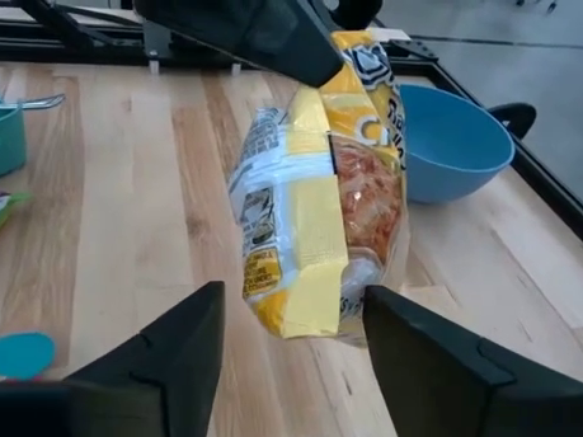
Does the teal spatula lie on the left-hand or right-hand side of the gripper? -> From what I can see, left.
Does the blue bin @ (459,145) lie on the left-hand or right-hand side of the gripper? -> From what I can see, right.
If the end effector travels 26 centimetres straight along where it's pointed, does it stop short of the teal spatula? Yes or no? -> No.
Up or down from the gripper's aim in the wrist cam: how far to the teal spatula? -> Estimate: 10.5 centimetres down.
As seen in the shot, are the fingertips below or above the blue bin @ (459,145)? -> The fingertips appear below the blue bin @ (459,145) in the shot.
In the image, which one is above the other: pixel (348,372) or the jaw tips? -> The jaw tips appear above pixel (348,372) in the image.
